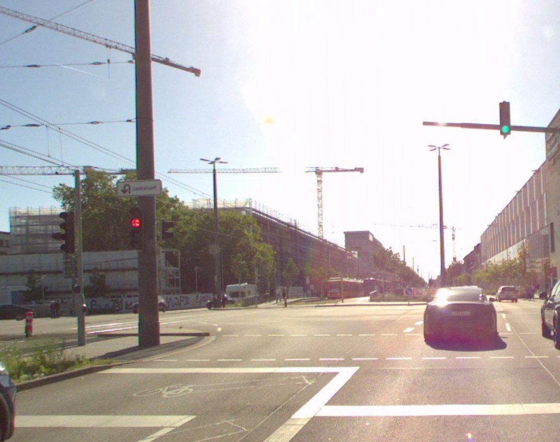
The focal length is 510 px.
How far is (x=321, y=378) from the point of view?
843cm

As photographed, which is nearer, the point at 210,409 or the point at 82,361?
the point at 210,409

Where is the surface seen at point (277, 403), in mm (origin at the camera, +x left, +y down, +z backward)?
(18, 2373, -6802)

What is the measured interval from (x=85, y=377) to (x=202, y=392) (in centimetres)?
302

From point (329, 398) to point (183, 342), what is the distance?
8698 millimetres

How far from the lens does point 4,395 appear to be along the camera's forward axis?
5.15 metres

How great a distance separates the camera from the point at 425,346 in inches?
457

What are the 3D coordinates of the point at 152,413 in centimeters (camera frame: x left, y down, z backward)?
(149, 236, -681)

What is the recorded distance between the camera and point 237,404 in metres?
6.90

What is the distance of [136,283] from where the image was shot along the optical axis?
3121 inches

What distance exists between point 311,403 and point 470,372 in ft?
10.3

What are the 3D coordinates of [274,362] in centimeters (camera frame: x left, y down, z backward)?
(8, 279, -1040)

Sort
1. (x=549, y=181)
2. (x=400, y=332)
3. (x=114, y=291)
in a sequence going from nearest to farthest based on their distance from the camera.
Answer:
(x=400, y=332) < (x=549, y=181) < (x=114, y=291)

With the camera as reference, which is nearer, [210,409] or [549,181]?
[210,409]

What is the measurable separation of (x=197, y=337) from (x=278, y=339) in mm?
2843

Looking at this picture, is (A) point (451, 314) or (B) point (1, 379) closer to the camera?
(B) point (1, 379)

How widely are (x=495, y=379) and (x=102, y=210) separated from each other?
293 feet

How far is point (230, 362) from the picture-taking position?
35.5 feet

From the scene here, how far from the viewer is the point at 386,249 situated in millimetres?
53441

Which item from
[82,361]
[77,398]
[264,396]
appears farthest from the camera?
[82,361]

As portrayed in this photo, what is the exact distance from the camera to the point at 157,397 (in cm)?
772

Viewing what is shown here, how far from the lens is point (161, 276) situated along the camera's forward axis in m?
84.3

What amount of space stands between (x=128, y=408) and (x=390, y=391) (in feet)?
11.2
